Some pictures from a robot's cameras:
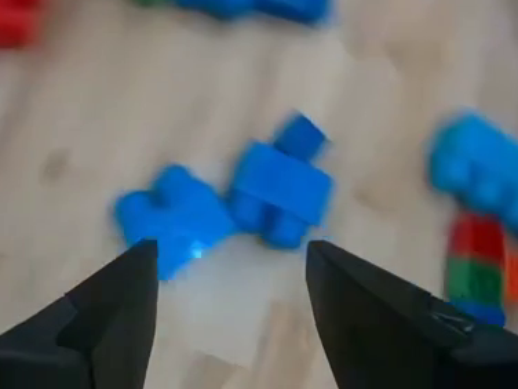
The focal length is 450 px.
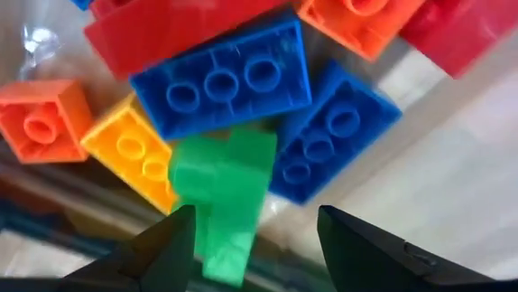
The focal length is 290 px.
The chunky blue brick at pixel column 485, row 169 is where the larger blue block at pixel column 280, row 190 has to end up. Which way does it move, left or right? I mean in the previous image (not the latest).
right
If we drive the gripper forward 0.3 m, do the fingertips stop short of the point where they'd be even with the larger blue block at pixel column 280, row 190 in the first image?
no
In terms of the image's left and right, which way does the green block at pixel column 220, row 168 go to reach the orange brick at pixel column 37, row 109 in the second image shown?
left
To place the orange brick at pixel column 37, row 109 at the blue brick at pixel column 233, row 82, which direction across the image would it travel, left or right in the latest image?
right
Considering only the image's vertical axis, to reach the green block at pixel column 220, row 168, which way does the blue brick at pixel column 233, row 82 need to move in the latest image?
down
